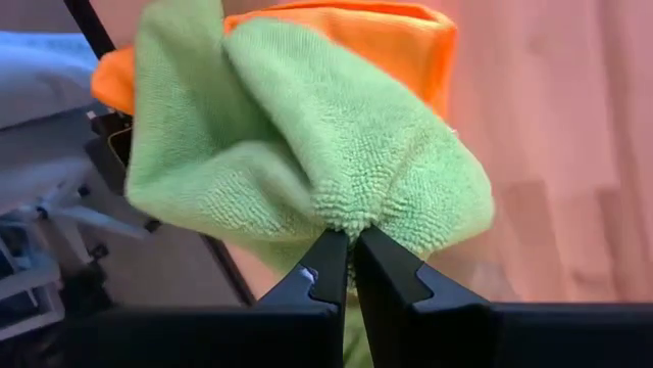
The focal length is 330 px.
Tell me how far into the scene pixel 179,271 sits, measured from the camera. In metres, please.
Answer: Approximately 1.539 metres.
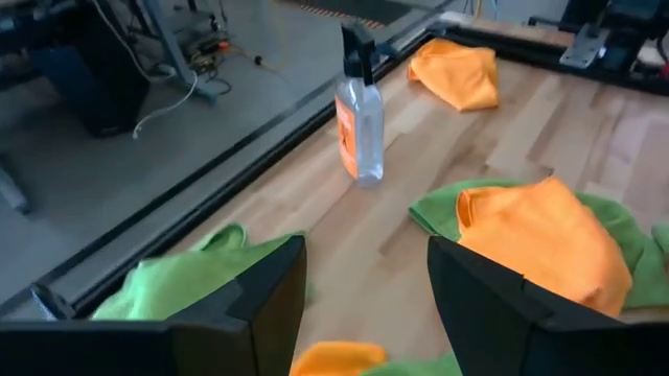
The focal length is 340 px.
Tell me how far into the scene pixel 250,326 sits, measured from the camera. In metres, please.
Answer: Approximately 0.058 metres.
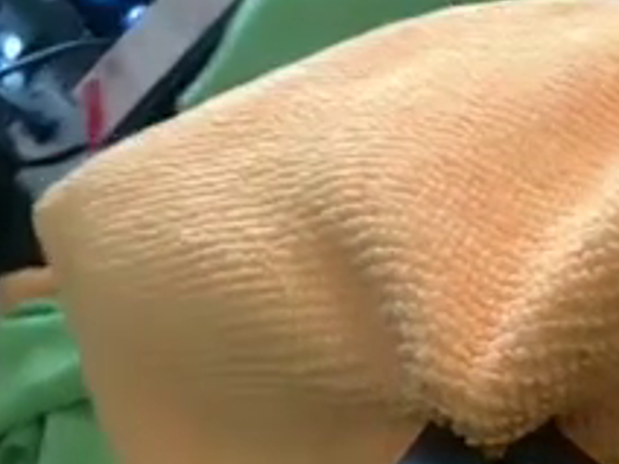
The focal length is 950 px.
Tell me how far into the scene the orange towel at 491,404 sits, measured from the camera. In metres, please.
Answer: Approximately 0.090 metres.
